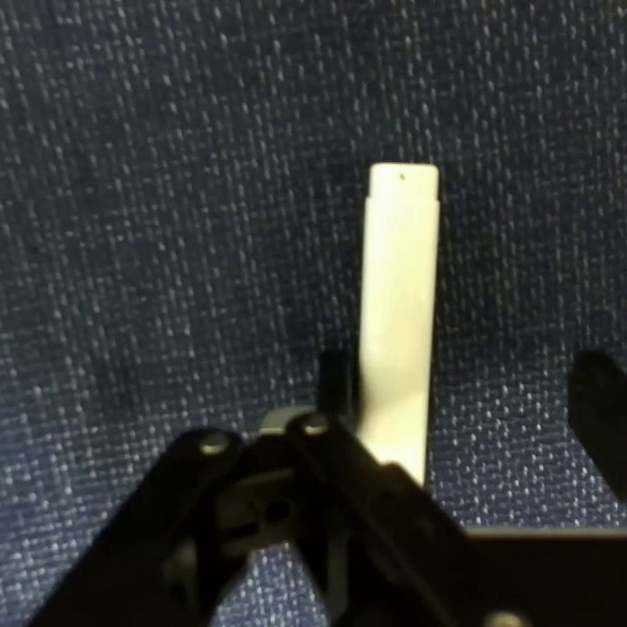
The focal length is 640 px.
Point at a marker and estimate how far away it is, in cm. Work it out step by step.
Position in the image: (400, 305)
Edges: (359, 321), (432, 324)
Size in the image = sqrt((432 - 359)**2 + (324 - 321)**2) = 73 px
Physical size ~ 1.7 cm
Distance from the camera = focal length * physical size / size in the image = 640 * 1.7 / 73 = 14.9 cm
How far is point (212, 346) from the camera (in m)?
0.154
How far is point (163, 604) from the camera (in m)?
0.082
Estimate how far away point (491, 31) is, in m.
0.140
